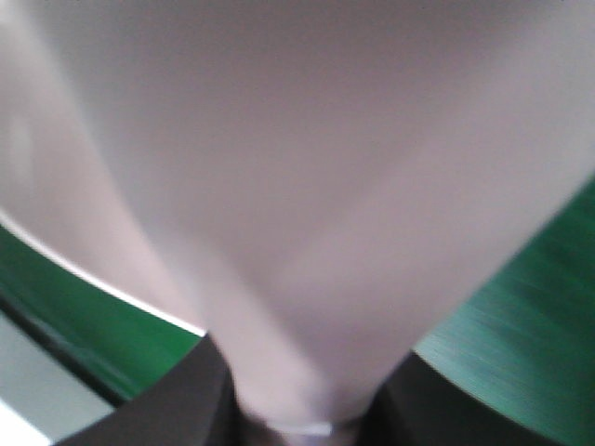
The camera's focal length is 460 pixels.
### From this vantage point, how far off is point (x=533, y=155) in m? Tell me briefly.
The distance from the camera to point (x=533, y=155) is 0.125 m.

### From this vantage point, how far off is point (x=532, y=32) in m? Tell me briefly.
The distance from the camera to point (x=532, y=32) is 0.102 m.

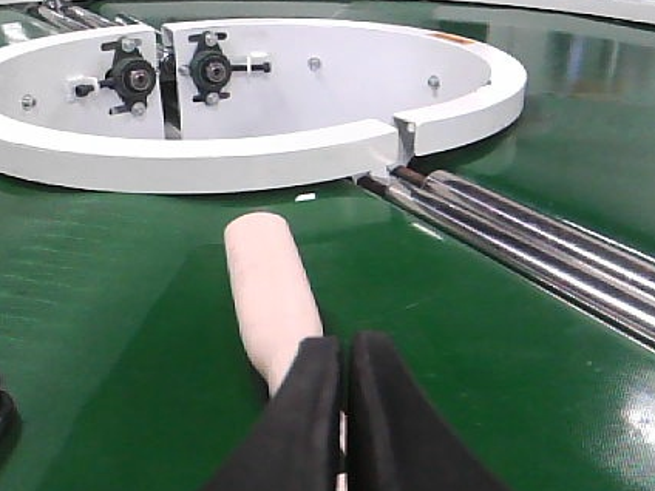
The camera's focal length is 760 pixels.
### From this vantage point, how far off is point (x=223, y=318) in m? Tell me briefly.
The distance from the camera to point (x=223, y=318) is 0.459 m.

### From this vantage point, how far off is point (x=561, y=405) in m? Tell me briefly.
The distance from the camera to point (x=561, y=405) is 0.387 m.

